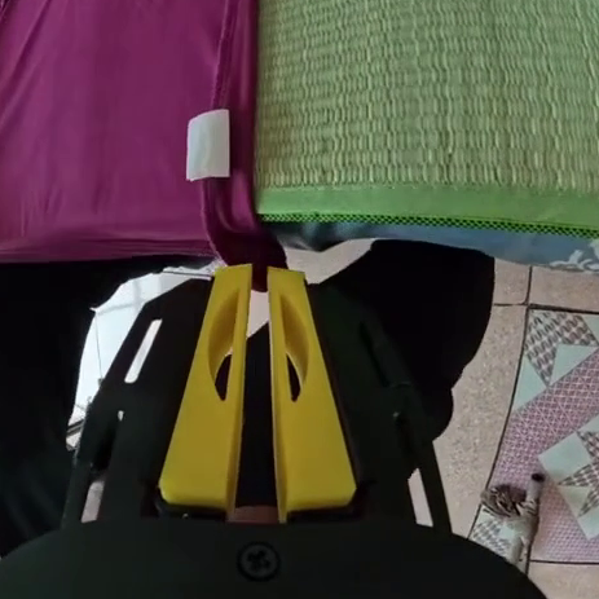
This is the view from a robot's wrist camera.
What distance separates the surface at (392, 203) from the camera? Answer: Its depth is about 161 mm.
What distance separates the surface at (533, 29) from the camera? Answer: Its depth is about 122 mm.
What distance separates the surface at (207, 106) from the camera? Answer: Its depth is about 198 mm.
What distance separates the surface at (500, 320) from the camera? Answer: Its depth is about 669 mm.
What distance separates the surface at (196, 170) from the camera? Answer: Its depth is about 187 mm.
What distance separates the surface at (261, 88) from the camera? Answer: Its depth is about 182 mm.
